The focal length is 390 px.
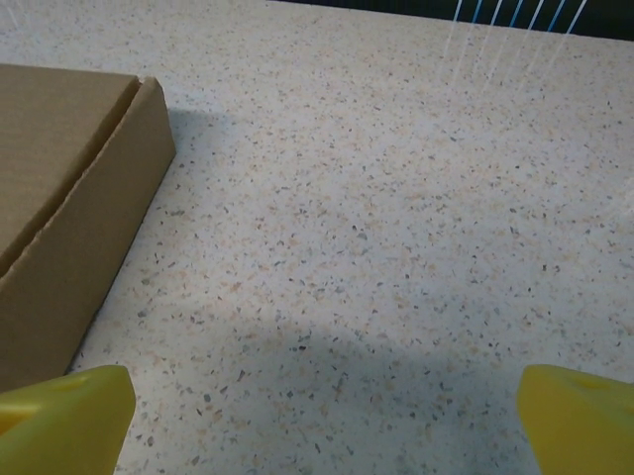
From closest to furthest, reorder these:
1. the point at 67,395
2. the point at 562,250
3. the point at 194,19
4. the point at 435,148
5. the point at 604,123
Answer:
the point at 67,395 < the point at 562,250 < the point at 435,148 < the point at 604,123 < the point at 194,19

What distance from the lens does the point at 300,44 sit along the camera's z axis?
13.05 inches

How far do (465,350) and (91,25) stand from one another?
0.40 m

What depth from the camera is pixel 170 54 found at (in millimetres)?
313

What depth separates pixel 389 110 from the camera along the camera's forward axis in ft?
0.91

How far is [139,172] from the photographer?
0.20 meters

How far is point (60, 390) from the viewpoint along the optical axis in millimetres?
78

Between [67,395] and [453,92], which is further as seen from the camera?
[453,92]

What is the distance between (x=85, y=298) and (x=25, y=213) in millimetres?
42

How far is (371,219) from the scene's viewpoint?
0.703 feet

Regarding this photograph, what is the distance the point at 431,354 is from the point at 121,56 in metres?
0.32

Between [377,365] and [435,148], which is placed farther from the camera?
[435,148]

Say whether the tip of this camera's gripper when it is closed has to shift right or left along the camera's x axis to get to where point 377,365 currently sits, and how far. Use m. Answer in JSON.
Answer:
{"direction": "right", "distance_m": 0.024}

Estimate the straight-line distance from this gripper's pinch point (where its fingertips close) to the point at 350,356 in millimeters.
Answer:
76

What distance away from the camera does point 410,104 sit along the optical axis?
28.1 centimetres

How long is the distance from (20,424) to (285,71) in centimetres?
29.1

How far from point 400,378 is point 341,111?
0.19 meters

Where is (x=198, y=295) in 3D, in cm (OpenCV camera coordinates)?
(-5.6, 2.5, 18.2)

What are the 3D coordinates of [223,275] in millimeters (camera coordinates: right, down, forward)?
(-46, 17, 189)

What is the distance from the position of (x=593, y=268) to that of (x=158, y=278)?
220mm

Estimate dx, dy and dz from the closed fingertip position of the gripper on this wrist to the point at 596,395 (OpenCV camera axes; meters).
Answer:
(0.051, -0.005, -0.020)

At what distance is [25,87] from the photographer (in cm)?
18.7

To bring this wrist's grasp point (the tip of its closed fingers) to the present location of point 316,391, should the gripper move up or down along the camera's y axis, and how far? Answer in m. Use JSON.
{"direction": "down", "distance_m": 0.027}

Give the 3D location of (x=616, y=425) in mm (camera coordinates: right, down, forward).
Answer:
(50, 31, 64)

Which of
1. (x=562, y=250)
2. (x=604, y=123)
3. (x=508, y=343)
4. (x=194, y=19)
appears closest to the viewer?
(x=508, y=343)

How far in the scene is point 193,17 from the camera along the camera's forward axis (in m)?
0.36

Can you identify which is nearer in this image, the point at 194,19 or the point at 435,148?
the point at 435,148
